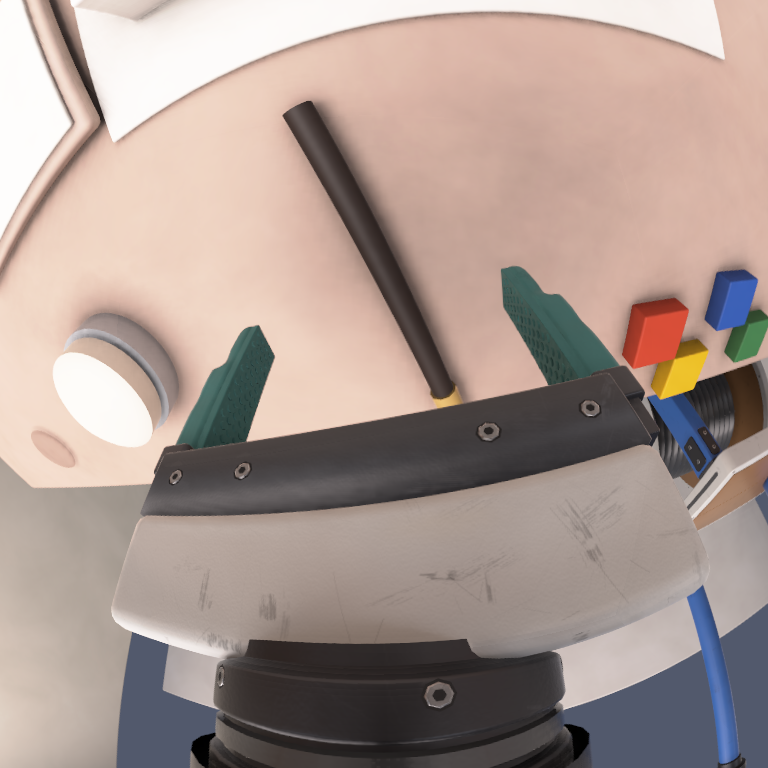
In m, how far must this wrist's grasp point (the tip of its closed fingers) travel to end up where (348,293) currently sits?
0.061

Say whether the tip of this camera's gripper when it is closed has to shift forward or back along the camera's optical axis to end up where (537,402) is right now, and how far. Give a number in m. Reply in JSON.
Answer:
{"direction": "back", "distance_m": 0.088}

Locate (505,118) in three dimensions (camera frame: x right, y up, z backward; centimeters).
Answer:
(6.3, 13.8, -13.2)

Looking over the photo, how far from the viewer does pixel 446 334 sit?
0.224 m

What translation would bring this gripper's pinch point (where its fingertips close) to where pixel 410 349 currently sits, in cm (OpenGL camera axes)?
(1.9, -0.9, -7.0)

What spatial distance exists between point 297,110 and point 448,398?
19.9 centimetres

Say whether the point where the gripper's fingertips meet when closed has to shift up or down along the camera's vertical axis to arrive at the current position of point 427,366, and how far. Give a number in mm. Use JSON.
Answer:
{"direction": "down", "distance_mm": 20}

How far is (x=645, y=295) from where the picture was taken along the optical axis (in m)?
0.200

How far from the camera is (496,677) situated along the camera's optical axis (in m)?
0.029

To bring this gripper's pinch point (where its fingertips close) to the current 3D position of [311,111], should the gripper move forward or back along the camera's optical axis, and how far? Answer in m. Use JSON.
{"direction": "back", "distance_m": 0.028}

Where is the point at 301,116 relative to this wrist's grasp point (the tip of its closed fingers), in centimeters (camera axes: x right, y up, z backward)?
(-3.6, 9.1, 2.9)

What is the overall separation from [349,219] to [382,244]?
2.2cm

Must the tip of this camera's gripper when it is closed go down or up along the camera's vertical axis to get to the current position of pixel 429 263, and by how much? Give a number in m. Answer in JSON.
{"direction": "up", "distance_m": 0.039}

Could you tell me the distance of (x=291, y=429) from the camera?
282 mm

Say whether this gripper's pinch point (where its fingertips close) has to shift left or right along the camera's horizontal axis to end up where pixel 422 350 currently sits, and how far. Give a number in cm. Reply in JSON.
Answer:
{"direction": "right", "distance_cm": 2.6}

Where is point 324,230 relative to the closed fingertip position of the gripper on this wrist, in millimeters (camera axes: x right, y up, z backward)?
(-31, 54, -26)

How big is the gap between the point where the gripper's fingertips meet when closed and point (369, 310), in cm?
6.3

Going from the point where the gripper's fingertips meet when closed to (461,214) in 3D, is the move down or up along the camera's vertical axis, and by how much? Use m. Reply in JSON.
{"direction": "up", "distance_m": 0.062}

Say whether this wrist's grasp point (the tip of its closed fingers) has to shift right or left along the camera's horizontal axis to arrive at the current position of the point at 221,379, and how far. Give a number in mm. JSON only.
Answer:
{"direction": "left", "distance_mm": 60}
